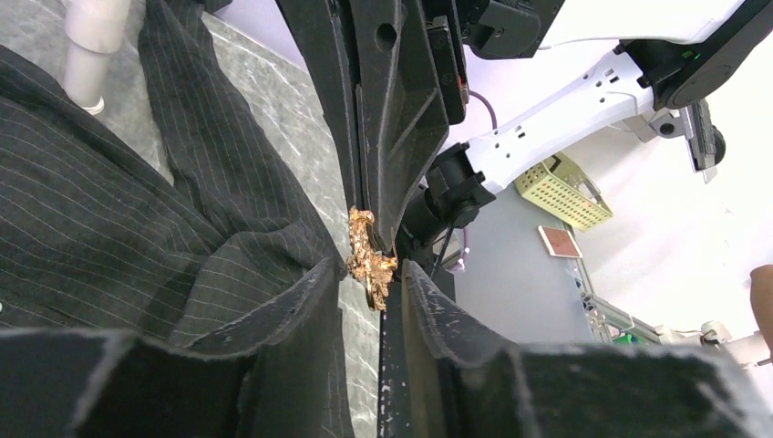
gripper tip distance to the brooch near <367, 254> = 1.3 cm
